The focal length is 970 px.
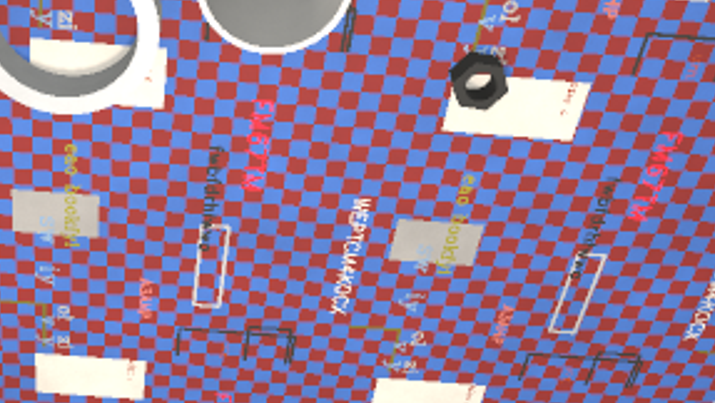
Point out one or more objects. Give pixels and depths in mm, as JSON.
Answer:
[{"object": "nut", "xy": [484, 93], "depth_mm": 529}]

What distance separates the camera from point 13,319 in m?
0.590

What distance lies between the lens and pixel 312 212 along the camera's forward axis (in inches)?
22.39

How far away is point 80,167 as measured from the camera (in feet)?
1.747

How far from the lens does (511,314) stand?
0.631 m

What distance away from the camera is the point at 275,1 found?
17.69 inches
